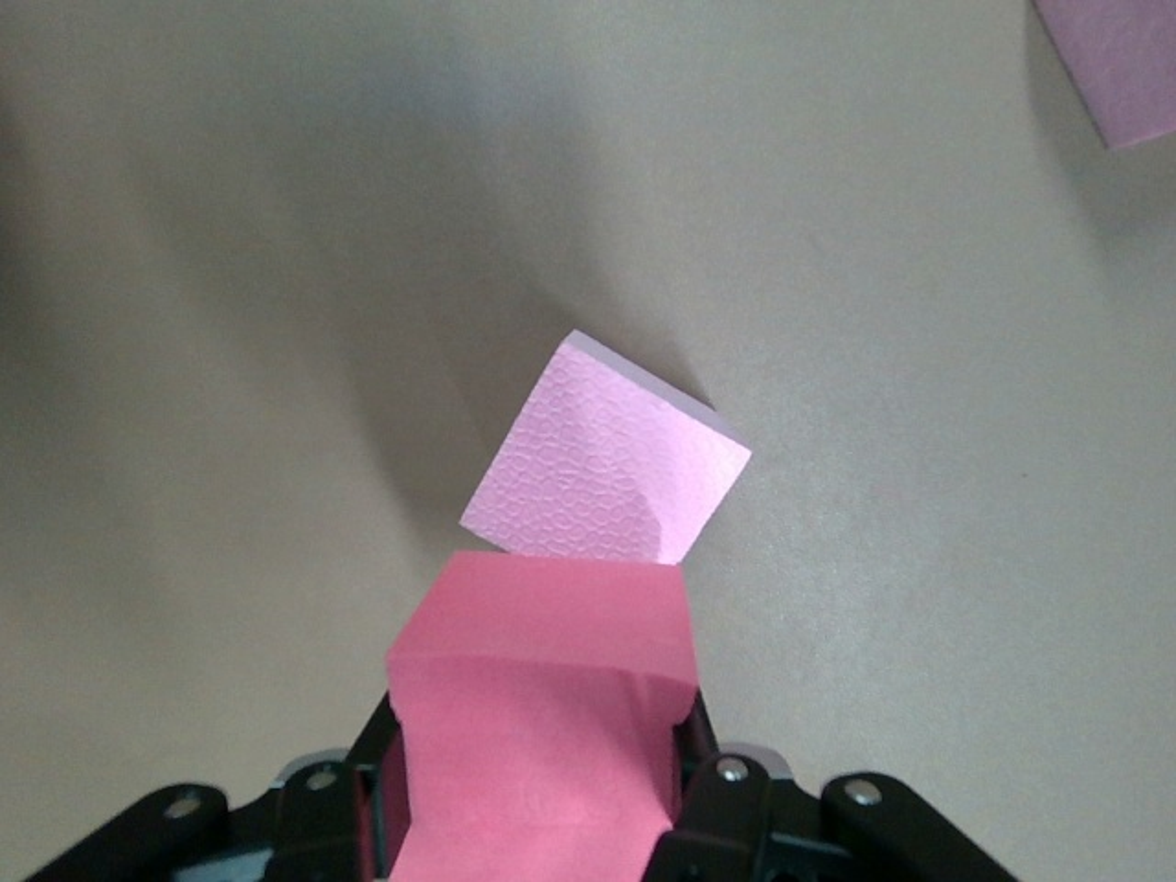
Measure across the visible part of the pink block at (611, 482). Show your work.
Physical size ≈ 5.8 cm
Edge pixels: (513, 424), (696, 533)
Size in the image = √((696 - 513)² + (533 - 424)²) = 213 px
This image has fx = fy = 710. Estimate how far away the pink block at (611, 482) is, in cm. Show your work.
Depth = focal length × physical size / size in the image = 710 × 5.8 / 213 = 19.3 cm
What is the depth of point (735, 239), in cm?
23.7
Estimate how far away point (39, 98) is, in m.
0.237
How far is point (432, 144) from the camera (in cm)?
23.5
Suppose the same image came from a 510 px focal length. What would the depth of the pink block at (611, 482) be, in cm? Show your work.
Depth = focal length × physical size / size in the image = 510 × 5.8 / 213 = 13.9 cm
